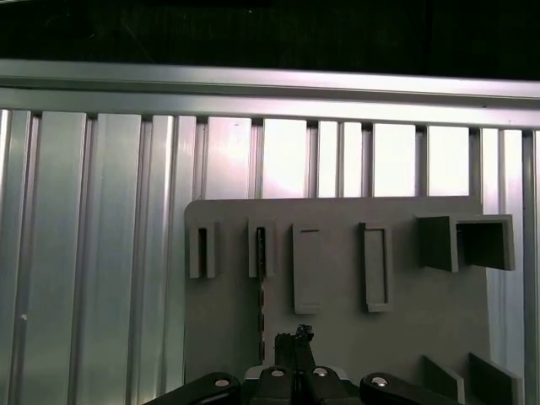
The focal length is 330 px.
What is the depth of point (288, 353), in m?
0.139
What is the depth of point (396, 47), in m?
1.030
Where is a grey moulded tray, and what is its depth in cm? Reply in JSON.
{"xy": [349, 267], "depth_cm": 22.8}
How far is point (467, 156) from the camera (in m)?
0.241
